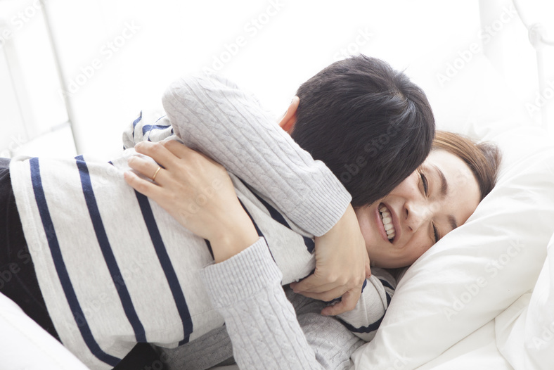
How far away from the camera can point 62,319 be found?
88 cm

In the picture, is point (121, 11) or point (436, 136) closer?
point (436, 136)

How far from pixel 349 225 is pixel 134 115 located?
68.4 inches

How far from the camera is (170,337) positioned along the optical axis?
3.10 ft

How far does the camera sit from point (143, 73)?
2.50m

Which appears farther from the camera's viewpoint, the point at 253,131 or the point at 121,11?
the point at 121,11

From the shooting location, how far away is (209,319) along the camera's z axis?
0.96 meters

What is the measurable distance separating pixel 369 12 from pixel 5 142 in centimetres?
144

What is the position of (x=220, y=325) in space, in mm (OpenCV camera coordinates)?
(-98, 243, 1050)

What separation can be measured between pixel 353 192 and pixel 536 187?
37 cm

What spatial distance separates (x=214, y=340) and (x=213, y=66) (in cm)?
142

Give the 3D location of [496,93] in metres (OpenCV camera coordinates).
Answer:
(0.55, -0.23, 1.52)

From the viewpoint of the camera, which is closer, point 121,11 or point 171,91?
point 171,91

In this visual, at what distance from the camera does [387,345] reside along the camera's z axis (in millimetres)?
1033

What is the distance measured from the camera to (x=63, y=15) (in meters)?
2.39

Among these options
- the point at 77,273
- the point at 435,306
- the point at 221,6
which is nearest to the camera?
the point at 77,273

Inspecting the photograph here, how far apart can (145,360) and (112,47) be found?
1677mm

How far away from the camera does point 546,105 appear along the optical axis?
1542mm

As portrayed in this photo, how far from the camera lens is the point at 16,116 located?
7.72 feet

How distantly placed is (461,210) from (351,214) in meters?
0.30

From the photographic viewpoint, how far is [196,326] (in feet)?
3.14

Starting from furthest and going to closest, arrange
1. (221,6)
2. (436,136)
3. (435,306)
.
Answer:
(221,6), (436,136), (435,306)

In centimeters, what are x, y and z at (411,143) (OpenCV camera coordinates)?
(23, -7, 102)
